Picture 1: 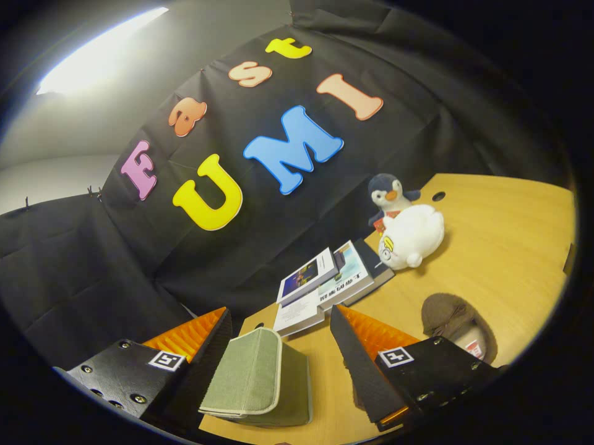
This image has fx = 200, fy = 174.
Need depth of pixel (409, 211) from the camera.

approx. 18.9 in

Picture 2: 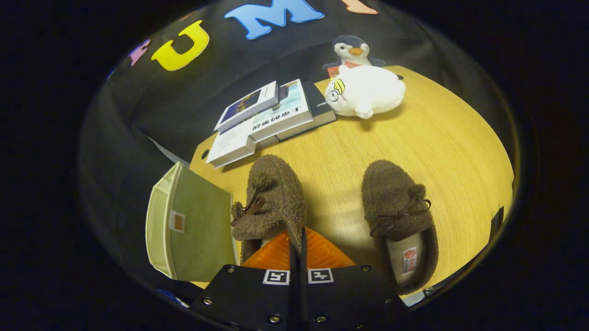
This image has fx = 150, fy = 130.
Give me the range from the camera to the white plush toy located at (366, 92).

approx. 9.7 in

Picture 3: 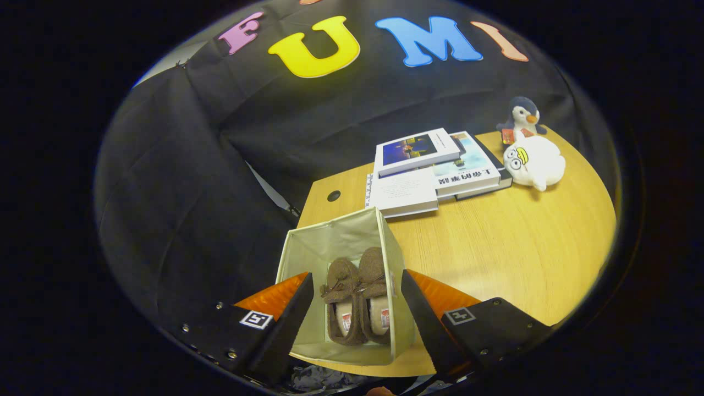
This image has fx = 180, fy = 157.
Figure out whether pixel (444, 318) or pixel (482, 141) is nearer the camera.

pixel (444, 318)

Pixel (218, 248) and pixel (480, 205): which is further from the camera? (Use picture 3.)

pixel (218, 248)

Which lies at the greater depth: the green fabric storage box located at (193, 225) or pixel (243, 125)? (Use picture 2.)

pixel (243, 125)

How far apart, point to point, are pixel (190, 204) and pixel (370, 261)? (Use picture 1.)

approx. 32.4 in

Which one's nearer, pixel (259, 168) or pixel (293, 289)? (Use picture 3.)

pixel (293, 289)

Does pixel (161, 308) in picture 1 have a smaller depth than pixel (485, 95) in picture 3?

no

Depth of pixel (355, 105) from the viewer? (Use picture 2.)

approx. 10.6 in

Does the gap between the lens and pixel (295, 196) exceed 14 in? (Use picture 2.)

no

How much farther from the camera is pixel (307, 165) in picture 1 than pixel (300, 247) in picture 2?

27.6 in

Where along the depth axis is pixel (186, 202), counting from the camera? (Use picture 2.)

approx. 8.6 in

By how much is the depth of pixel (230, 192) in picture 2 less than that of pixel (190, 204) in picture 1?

19.6 in

